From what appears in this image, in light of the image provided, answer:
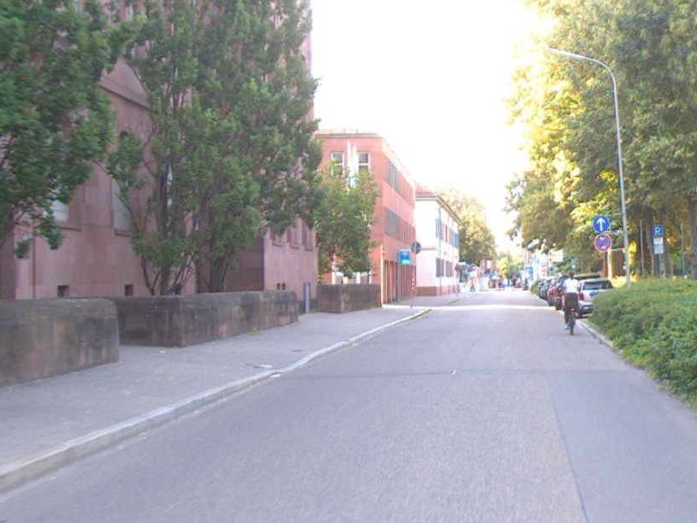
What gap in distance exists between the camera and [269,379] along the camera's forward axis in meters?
23.1

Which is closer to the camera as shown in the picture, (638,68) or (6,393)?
(6,393)

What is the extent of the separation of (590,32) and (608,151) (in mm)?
8759

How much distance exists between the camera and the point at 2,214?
19.9 meters

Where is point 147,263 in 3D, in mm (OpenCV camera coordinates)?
(-4611, 47, 32863)

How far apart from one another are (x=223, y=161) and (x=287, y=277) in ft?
45.7

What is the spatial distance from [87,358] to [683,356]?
32.9 ft

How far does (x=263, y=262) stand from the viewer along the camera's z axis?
43.6 m

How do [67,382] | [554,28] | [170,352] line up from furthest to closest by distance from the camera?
[554,28] > [170,352] > [67,382]

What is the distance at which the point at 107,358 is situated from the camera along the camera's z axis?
23.4 m

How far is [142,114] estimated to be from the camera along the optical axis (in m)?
37.3

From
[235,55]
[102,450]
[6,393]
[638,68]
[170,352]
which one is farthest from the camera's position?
[235,55]

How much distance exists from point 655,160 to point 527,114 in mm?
21751

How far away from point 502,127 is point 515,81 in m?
3.99

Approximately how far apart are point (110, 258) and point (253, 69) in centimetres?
611

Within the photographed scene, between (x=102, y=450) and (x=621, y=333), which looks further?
(x=621, y=333)

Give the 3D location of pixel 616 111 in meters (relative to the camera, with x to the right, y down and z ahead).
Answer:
(10.85, -5.82, 54.81)

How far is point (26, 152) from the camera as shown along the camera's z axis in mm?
20063

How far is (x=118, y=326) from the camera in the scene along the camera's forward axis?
79.3 ft

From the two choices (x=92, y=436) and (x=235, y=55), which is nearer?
(x=92, y=436)

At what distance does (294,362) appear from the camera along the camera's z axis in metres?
27.4

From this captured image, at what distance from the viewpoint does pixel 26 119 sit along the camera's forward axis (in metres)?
19.4

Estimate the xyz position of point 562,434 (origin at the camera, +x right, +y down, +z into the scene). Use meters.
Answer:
(2.18, 1.68, 13.79)
